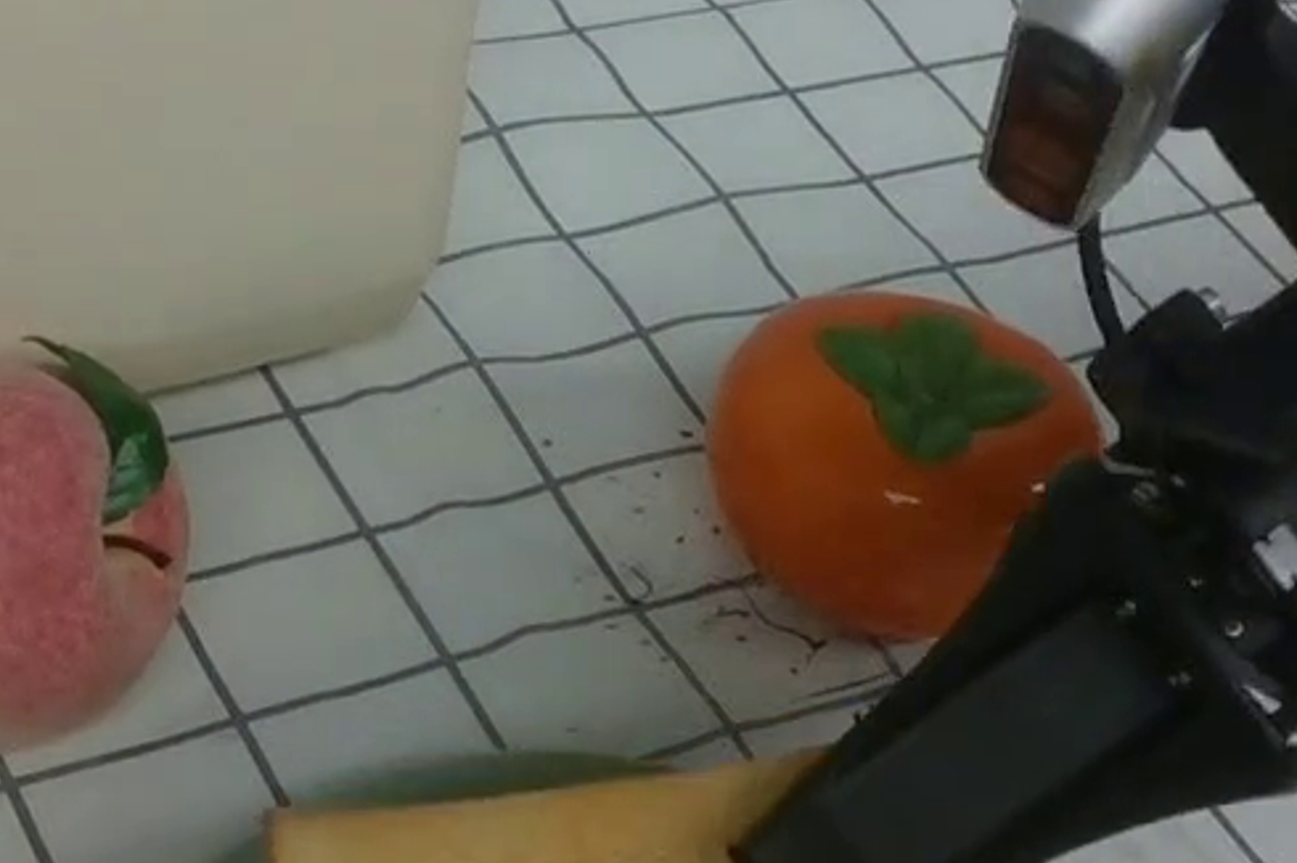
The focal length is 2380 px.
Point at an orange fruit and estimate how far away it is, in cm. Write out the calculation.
Pixel: (903, 419)
Edges: (765, 575), (989, 317)
Apparent span = √((989 - 765)² + (575 - 317)²) = 342 px
Actual span ≈ 7.5 cm
Distance from the camera = focal length · actual span / apparent span = 2380 · 7.5 / 342 = 52.2 cm
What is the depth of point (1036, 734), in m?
0.329
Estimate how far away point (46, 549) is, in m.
0.422
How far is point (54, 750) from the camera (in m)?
0.471
